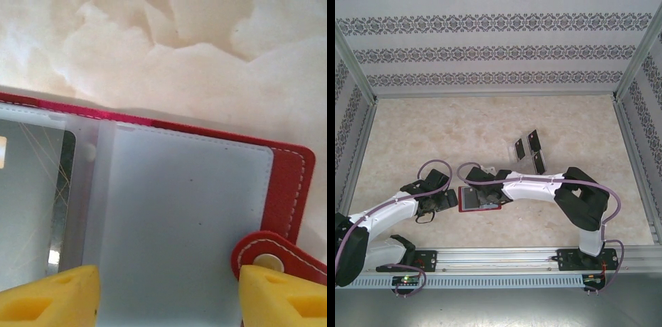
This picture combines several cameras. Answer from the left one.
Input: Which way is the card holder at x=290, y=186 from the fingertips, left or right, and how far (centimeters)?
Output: For the card holder at x=290, y=186: 4.3 cm right.
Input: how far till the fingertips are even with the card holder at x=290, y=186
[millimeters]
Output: 18 mm from the fingertips.
